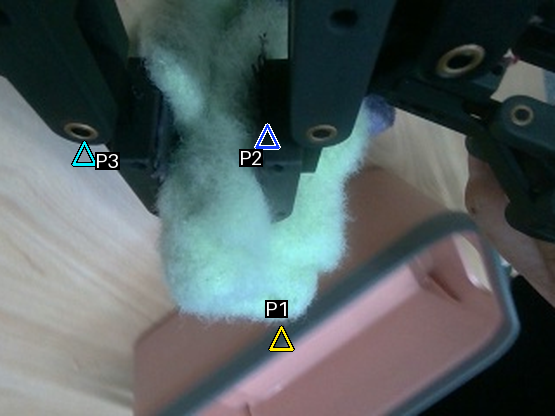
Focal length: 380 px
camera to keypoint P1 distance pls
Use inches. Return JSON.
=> {"value_in": 8.3}
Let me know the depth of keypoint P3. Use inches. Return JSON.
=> {"value_in": 7.8}
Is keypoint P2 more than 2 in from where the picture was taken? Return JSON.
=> {"value": true}
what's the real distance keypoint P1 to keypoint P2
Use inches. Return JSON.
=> {"value_in": 6.4}
